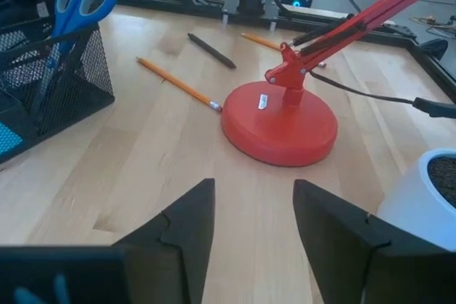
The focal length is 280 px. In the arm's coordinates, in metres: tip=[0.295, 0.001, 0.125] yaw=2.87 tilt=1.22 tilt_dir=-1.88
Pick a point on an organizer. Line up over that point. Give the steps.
Organizer: pixel (4, 122)
Going straight down, the gripper lands: below the picture
Error right in the picture ≈ -0.214 m
Error up in the picture ≈ 0.147 m
Picture right, in the arm's axes = (cos(yaw), sin(yaw)) = (cos(2.87), sin(2.87)) = (-0.963, 0.268)
Picture up, in the arm's axes = (-sin(yaw), cos(yaw)) = (-0.268, -0.963)
Move = error right × picture right + error up × picture up = -0.214 × (-0.963, 0.268) + 0.147 × (-0.268, -0.963) = (0.167, -0.199) m
Target = tip + move = (0.295, 0.001) + (0.167, -0.199) = (0.462, -0.198) m
Length of the move = √(0.167² + (-0.199)²) = 0.260 m
Lined up already (within 0.02 m)? 0.260 ≥ 0.02, so no
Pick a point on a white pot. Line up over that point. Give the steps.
White pot: pixel (415, 209)
Going straight down, the gripper lands: below the picture
Error right in the picture ≈ 0.155 m
Error up in the picture ≈ 0.070 m
Picture right, in the arm's axes = (cos(yaw), sin(yaw)) = (cos(2.87), sin(2.87)) = (-0.963, 0.268)
Picture up, in the arm's axes = (-sin(yaw), cos(yaw)) = (-0.268, -0.963)
Move = error right × picture right + error up × picture up = 0.155 × (-0.963, 0.268) + 0.070 × (-0.268, -0.963) = (-0.168, -0.026) m
Target = tip + move = (0.295, 0.001) + (-0.168, -0.026) = (0.127, -0.025) m
Length of the move = √((-0.168)² + (-0.026)²) = 0.170 m
Lined up already (within 0.02 m)? 0.170 ≥ 0.02, so no
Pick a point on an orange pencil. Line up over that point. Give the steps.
Orange pencil: pixel (143, 62)
Going straight down, the gripper lands: below the picture
Error right in the picture ≈ -0.130 m
Error up in the picture ≈ 0.356 m
Picture right, in the arm's axes = (cos(yaw), sin(yaw)) = (cos(2.87), sin(2.87)) = (-0.963, 0.268)
Picture up, in the arm's axes = (-sin(yaw), cos(yaw)) = (-0.268, -0.963)
Move = error right × picture right + error up × picture up = -0.130 × (-0.963, 0.268) + 0.356 × (-0.268, -0.963) = (0.030, -0.378) m
Target = tip + move = (0.295, 0.001) + (0.030, -0.378) = (0.325, -0.377) m
Length of the move = √(0.030² + (-0.378)²) = 0.379 m
Lined up already (within 0.02 m)? 0.379 ≥ 0.02, so no
